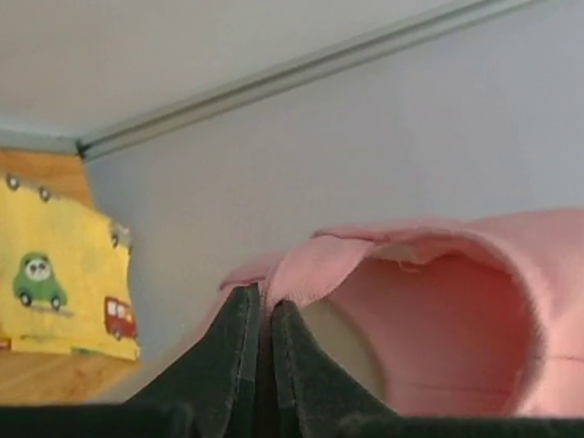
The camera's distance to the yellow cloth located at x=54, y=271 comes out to 67.6 cm.
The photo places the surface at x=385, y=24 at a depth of 76.9 cm.
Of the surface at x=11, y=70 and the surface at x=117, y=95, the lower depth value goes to the surface at x=11, y=70.
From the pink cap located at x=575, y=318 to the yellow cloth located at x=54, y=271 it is 61.1 cm.
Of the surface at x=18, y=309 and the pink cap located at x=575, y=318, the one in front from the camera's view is the pink cap located at x=575, y=318.
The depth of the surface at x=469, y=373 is 16.9 cm.
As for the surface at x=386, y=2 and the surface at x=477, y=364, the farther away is the surface at x=386, y=2.
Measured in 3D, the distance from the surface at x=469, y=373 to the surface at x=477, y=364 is 0.3 cm.
